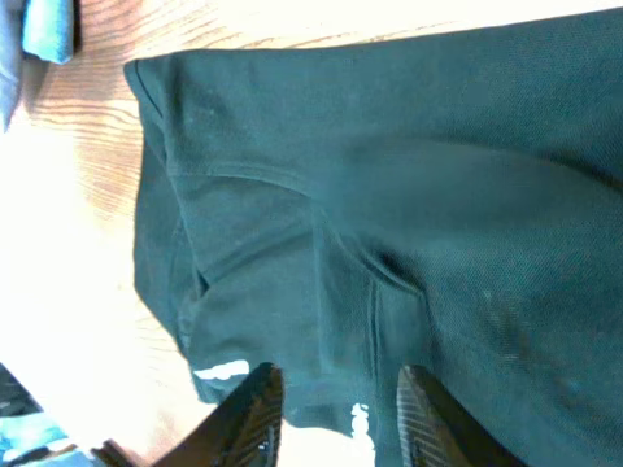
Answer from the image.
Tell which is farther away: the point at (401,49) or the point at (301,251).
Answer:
The point at (301,251)
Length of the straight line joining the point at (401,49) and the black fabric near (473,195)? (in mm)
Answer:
71 mm
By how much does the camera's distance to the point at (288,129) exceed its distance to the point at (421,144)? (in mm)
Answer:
37 mm
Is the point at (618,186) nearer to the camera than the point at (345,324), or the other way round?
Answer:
The point at (618,186)
